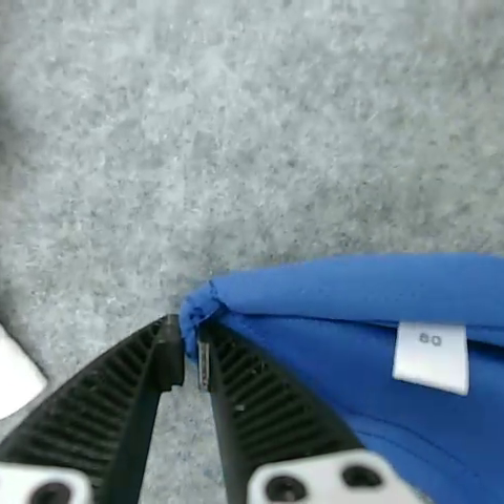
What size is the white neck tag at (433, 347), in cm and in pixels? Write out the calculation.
Actual size ≈ 1.4 cm
Edge pixels: (429, 386), (436, 323)
Apparent size = sqrt((436 - 429)^2 + (386 - 323)^2) = 63 px
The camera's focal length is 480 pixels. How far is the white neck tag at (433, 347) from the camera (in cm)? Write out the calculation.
Distance = focal length * actual size / apparent size = 480 * 1.4 / 63 = 10.7 cm
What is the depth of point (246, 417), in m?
0.090
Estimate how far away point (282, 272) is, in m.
0.115
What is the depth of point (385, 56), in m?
0.117
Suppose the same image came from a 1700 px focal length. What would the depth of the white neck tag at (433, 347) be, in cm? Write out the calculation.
Distance = focal length * actual size / apparent size = 1700 * 1.4 / 63 = 37.8 cm
